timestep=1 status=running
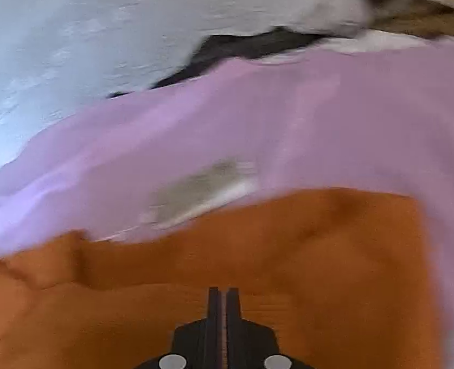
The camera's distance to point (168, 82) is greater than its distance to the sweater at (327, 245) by 0.417 m.
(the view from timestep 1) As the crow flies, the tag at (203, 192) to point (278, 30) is 0.321 m.
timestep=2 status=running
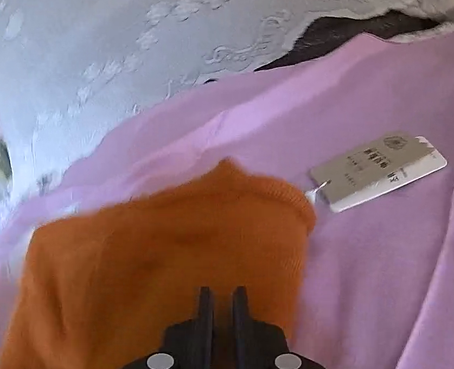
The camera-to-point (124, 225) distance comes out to 0.180 m.
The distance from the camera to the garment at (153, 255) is 0.163 m.
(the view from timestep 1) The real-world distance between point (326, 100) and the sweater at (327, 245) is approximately 0.153 m.
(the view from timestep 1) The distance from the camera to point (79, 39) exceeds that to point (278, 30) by 0.085 m.
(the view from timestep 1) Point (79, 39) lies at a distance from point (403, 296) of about 0.639 m.
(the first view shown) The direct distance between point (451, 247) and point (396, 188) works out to 0.053 m.
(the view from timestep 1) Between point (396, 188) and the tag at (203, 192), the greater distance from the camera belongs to the tag at (203, 192).
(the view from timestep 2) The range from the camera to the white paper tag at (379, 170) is 0.214 m.
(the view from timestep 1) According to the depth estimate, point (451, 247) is 0.138 m from the camera.
